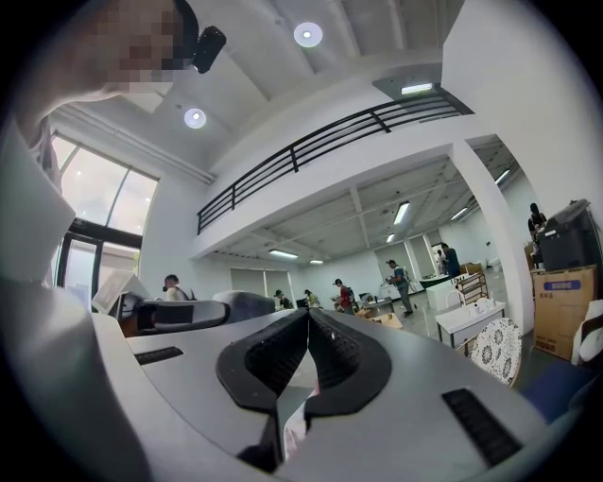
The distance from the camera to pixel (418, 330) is 7.4 feet.
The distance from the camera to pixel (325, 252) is 18.4 feet.
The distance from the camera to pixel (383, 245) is 17.5 feet.
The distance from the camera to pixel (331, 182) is 5.4 feet.
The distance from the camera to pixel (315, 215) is 9.3 feet.
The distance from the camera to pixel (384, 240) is 17.0 feet.
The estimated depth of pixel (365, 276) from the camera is 16.3 feet.
